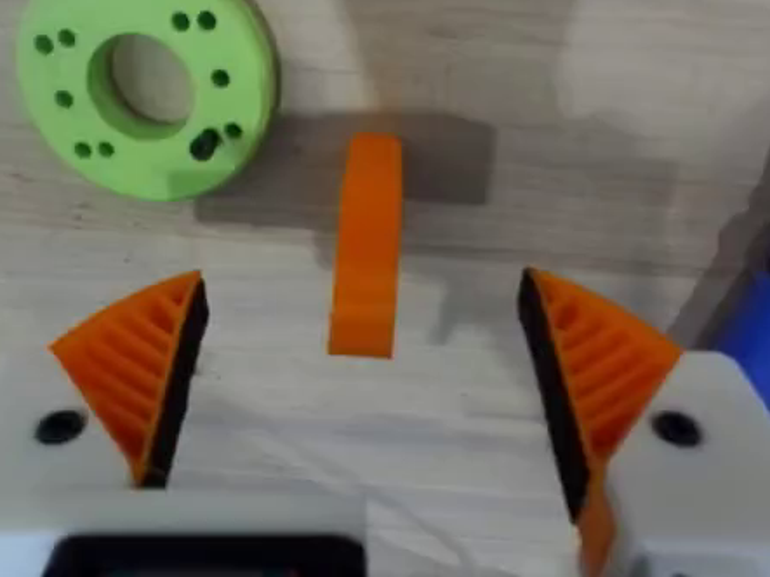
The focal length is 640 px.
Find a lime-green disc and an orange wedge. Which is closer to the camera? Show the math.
Lime-green disc: pixel (145, 72), depth ≈ 23.9 cm
Orange wedge: pixel (367, 242), depth ≈ 19.5 cm
Comparison: 19.5 < 23.9
Answer: orange wedge
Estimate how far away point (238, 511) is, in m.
0.094
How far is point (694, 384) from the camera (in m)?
0.127
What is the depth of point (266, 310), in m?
0.291
